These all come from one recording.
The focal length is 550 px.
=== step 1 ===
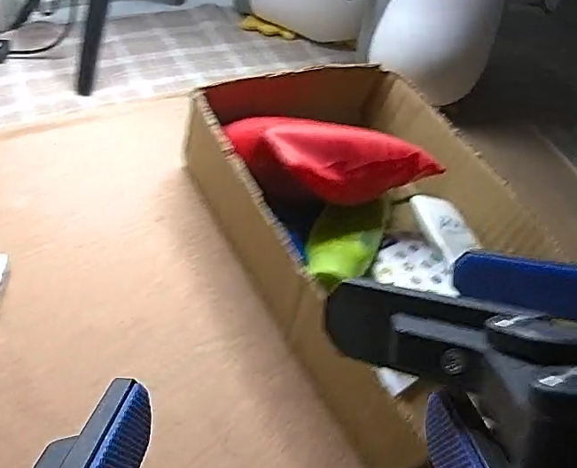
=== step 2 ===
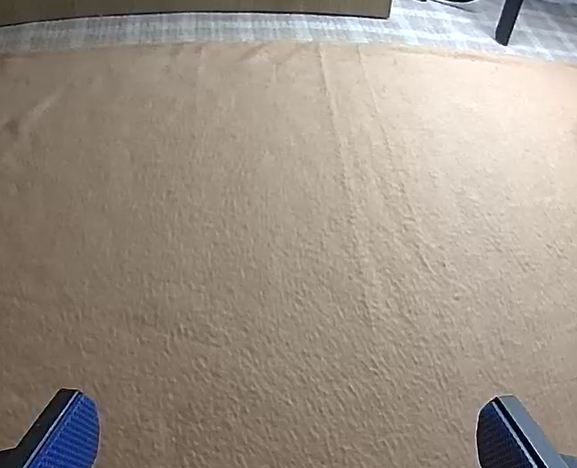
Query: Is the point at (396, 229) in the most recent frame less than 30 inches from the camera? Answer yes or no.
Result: Yes.
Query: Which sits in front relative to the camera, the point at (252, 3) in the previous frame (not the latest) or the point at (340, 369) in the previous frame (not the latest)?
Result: Weighing the point at (252, 3) in the previous frame (not the latest) against the point at (340, 369) in the previous frame (not the latest) for camera distance, the nearer is the point at (340, 369) in the previous frame (not the latest).
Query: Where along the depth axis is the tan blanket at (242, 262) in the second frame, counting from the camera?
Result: The distance from the camera to the tan blanket at (242, 262) in the second frame is 11.6 inches.
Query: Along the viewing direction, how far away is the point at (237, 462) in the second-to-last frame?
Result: In camera coordinates, the point at (237, 462) in the second-to-last frame has a depth of 10.1 inches.
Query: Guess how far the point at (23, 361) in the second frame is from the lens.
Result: From the lens, the point at (23, 361) in the second frame is about 9.7 inches away.
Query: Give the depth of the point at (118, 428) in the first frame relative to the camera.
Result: Relative to the camera, the point at (118, 428) in the first frame sits at a depth of 3.9 inches.
